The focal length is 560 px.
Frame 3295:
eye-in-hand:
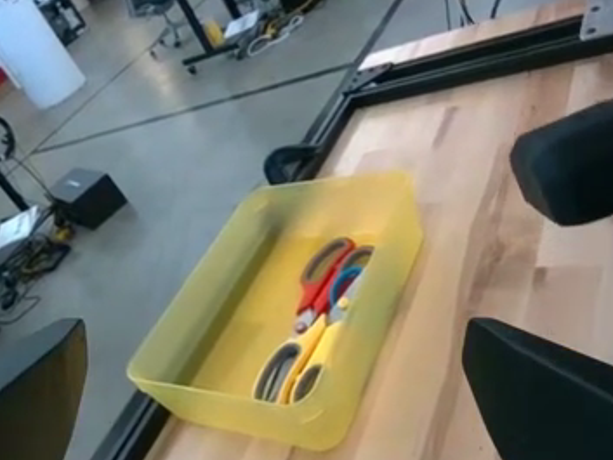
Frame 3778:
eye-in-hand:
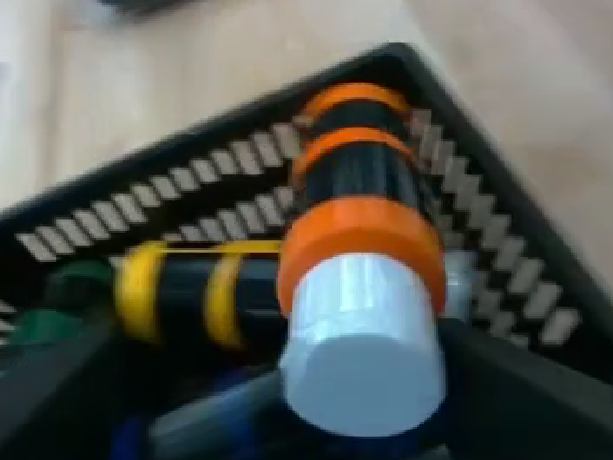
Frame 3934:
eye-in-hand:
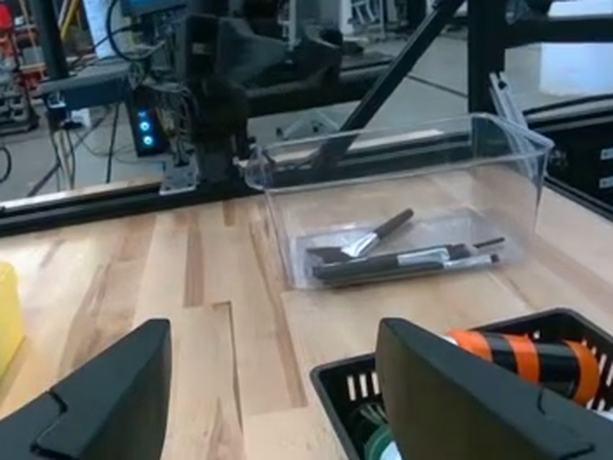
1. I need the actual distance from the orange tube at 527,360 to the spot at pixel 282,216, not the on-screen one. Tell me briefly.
Just about 9.3 inches.
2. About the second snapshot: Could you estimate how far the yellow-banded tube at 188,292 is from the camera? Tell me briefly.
6.3 inches, roughly.
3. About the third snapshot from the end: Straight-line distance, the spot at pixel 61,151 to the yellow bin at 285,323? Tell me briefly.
Best guess: 185.0 inches.
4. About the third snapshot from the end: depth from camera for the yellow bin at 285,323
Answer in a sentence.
The depth is 20.9 inches.
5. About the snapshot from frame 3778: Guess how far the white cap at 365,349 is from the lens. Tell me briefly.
About 3.6 inches from the camera.
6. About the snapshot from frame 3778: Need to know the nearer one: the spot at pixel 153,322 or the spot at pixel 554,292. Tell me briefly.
Looks like the spot at pixel 554,292.
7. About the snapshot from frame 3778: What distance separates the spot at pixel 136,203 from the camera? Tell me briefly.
About 7.0 inches from the camera.
